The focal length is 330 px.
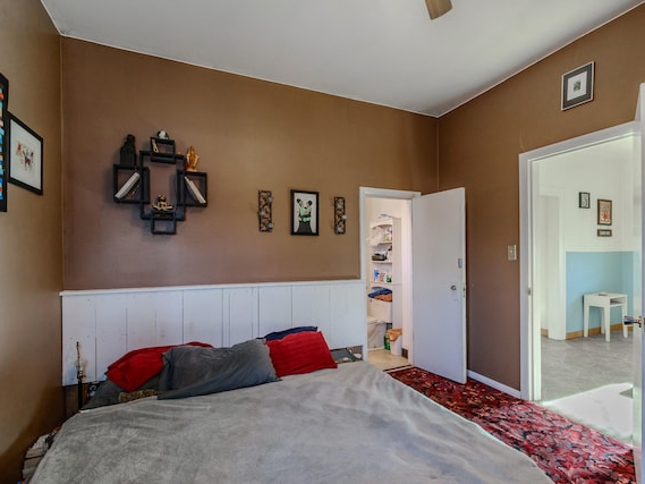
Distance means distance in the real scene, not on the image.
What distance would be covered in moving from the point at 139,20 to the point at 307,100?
143 cm

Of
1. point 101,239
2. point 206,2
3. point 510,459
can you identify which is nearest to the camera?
point 510,459

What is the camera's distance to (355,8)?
206 cm

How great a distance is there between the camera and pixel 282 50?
2532 mm

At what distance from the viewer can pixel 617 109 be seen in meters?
2.15

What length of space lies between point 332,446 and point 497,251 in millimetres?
2500

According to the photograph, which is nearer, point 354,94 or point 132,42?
point 132,42

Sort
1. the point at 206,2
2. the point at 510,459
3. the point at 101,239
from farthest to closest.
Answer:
the point at 101,239 > the point at 206,2 > the point at 510,459

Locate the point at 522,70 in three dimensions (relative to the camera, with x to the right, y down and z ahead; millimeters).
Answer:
(1731, -1484, 2784)

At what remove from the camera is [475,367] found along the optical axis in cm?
327

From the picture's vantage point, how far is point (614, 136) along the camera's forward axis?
7.07ft

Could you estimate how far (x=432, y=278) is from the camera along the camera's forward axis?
344 cm

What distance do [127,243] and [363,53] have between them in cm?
234

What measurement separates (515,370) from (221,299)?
8.63 ft

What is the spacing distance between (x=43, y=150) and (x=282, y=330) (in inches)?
82.8

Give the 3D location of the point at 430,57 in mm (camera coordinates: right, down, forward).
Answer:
(868, -1487, 2598)

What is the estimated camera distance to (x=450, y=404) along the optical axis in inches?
108

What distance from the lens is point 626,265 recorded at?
198 inches

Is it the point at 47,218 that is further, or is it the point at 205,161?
the point at 205,161

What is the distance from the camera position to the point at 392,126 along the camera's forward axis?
3.52 m

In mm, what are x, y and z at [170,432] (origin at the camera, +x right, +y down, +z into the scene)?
(-661, 829, 1430)

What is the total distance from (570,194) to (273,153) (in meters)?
4.39

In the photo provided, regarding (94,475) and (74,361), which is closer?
(94,475)
